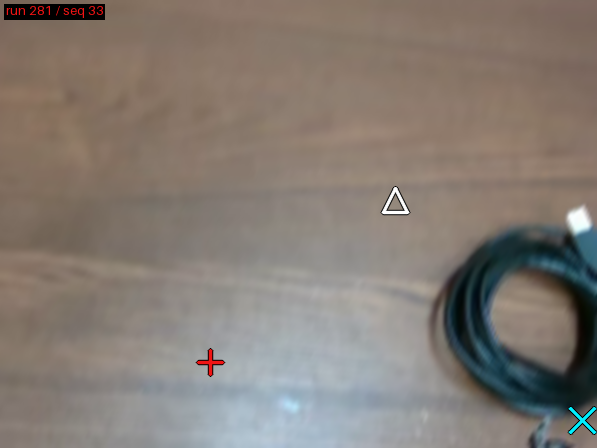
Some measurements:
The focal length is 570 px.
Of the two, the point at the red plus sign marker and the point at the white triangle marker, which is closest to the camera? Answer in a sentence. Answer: Of the point at the red plus sign marker and the point at the white triangle marker, nearest the camera position is the point at the red plus sign marker.
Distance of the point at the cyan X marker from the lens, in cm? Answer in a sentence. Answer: In camera coordinates, the point at the cyan X marker has a depth of 35.0 cm.
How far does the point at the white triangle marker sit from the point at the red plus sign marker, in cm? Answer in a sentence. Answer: Going straight from the point at the red plus sign marker to the point at the white triangle marker covers 16.9 cm.
